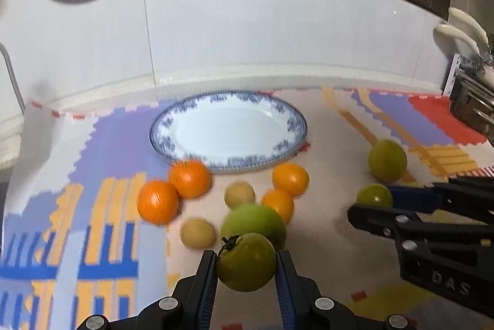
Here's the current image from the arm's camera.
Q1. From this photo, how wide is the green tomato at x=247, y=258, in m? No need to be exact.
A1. 0.03 m

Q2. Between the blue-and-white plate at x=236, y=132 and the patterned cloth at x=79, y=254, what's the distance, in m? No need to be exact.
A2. 0.25 m

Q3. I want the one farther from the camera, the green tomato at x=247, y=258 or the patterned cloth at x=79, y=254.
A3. The patterned cloth

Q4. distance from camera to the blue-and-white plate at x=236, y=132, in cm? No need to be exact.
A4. 33 cm

